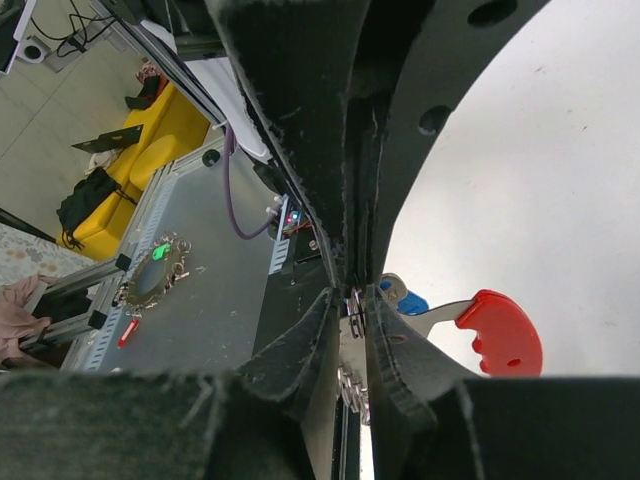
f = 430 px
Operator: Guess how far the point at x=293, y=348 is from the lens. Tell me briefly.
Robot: In camera coordinates, the point at x=293, y=348 has a depth of 9.0 cm.
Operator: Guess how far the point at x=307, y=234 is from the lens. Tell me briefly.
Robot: In camera coordinates, the point at x=307, y=234 has a depth of 60.1 cm.
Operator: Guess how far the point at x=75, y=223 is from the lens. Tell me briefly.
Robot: In camera coordinates, the point at x=75, y=223 has a depth of 246.6 cm.
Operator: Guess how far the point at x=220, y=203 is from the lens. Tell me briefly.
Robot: In camera coordinates, the point at x=220, y=203 has a depth of 80.5 cm.
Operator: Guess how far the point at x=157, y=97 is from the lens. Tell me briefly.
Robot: In camera coordinates, the point at x=157, y=97 has a depth of 317.7 cm.
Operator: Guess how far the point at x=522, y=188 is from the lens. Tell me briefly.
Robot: In camera coordinates, the point at x=522, y=188 has a depth of 44.7 cm.
